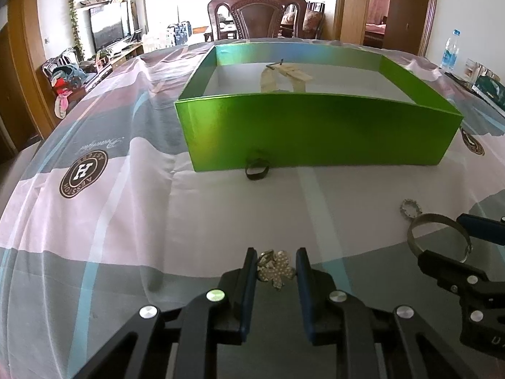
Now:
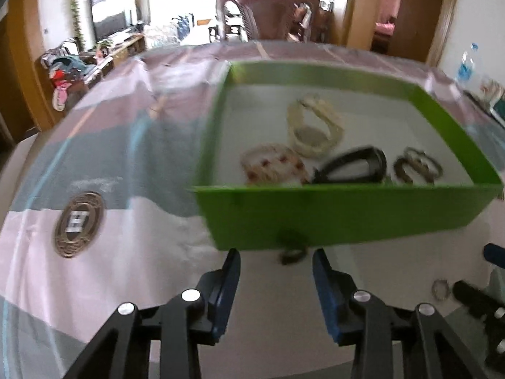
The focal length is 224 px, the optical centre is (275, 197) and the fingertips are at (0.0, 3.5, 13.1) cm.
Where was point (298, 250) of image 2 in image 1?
[265, 169]
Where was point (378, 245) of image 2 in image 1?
[341, 170]
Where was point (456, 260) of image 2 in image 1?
[426, 189]
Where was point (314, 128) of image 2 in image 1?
[283, 90]
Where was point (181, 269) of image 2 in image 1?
[165, 183]
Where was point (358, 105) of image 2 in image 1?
[328, 75]
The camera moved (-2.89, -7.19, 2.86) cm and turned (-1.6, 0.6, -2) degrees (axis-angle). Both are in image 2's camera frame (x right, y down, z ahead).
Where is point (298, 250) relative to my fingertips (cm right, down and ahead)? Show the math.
Match in image 1: (265, 169)
Lens distortion: small
With the camera's turn undone = (265, 169) rotated by (1.6, -0.6, 2) degrees = (264, 162)
Shift in y = 162 - 250 = -88 px
Pixels from centre = 162 - 197 = -35 px
Depth = (focal length * move down - pixels from centre * move ahead) / shift = (224 * (-7.19) - (-35) * 2.86) / (-88) = (-1610.56 - (-100.1)) / (-88) = -1510.46 / (-88) = 17.2 cm
Right of the camera = (x - centre x) * depth / focal length = (298 - 275) * 17.2 / 224 = 1.8 cm
Down from the camera = (y - centre y) * depth / focal length = (250 - 197) * 17.2 / 224 = 4.1 cm
Offset = (right, down, depth) - fingertips = (1.8, 4.1, 17.2) - (0.0, 3.5, 13.1) = (1.8, 0.6, 4.1) cm
Would the fingertips close on that exact spot? no
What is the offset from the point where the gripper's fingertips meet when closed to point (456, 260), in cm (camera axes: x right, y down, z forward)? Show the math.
Match in image 1: (426, 189)
Lens distortion: too large to triangulate
Estimated depth: about 16.5 cm
Right of the camera: about 18.5 cm
Down from the camera: about 6.5 cm
Offset = (right, down, depth) - fingertips = (18.5, 6.5, 16.5) - (0.0, 3.5, 13.1) = (18.5, 3.0, 3.4) cm
Would the fingertips close on that exact spot? no
